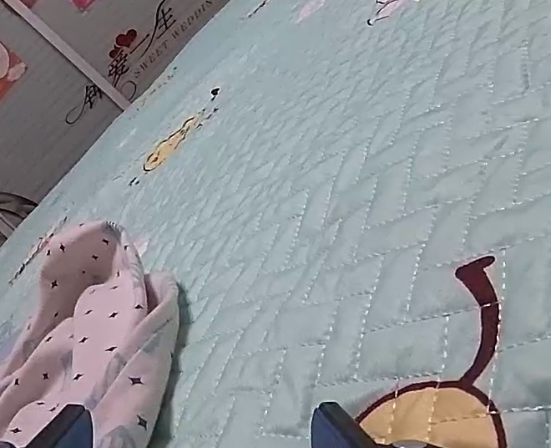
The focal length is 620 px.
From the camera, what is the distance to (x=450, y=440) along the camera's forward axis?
11.9 cm

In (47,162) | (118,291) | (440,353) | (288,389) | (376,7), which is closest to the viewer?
(440,353)

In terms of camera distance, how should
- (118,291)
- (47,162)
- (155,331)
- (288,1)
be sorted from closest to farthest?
(155,331) → (118,291) → (288,1) → (47,162)

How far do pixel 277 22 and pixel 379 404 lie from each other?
24.80 inches

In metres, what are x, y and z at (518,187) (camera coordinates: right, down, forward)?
(0.068, -0.011, 0.164)

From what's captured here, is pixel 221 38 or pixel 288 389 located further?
pixel 221 38

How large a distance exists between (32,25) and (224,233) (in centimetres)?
216.5

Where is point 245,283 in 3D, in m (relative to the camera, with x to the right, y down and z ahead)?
(-0.012, 0.024, 0.253)

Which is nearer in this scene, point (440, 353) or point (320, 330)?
point (440, 353)

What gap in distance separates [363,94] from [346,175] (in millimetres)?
86

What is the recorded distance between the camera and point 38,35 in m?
2.161

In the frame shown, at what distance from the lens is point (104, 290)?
0.329 meters

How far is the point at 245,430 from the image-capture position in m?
0.174

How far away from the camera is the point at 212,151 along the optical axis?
0.476m

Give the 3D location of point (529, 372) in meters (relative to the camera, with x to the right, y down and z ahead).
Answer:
(0.052, 0.029, 0.116)

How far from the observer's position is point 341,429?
4.73 inches

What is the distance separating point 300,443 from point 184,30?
2289 millimetres

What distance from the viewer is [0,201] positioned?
2288mm

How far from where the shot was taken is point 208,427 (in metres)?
0.190

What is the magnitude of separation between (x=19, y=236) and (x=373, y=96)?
117.9 cm

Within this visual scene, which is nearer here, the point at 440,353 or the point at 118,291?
the point at 440,353

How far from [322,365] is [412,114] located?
4.90 inches

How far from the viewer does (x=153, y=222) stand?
0.451 metres
